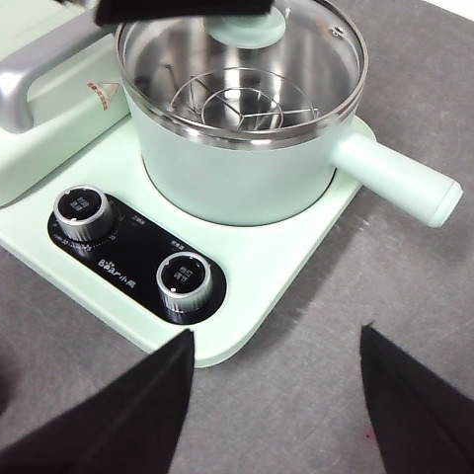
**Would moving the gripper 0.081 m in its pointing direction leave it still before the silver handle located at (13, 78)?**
Yes.

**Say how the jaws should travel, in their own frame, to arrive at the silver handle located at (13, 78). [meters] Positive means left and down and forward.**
[0.165, -0.063, 0.193]

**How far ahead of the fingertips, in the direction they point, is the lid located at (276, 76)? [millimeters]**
263

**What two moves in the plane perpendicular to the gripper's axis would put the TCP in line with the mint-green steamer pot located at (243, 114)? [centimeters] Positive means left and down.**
[2.6, -3.5]

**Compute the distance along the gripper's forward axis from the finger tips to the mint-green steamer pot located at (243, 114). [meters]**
0.248

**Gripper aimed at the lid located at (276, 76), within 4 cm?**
No.

